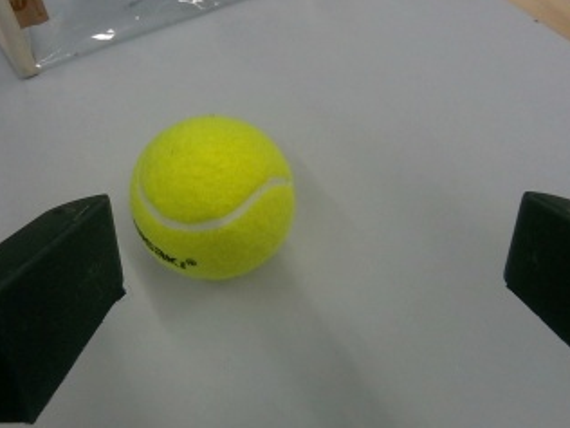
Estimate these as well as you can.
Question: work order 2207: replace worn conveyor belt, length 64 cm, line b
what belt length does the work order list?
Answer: 64 cm

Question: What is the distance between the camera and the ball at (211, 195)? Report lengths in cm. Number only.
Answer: 13.3

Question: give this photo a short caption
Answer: tennis ball between two dark gripper fingers

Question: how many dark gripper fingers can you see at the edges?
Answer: two gripper fingers

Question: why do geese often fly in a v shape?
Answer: flying in a v helps them save energy by riding the air pushed up by the bird in front.

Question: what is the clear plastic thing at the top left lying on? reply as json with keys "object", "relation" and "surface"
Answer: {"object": "clear plastic packaging", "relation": "on", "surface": "pale grey-white surface"}

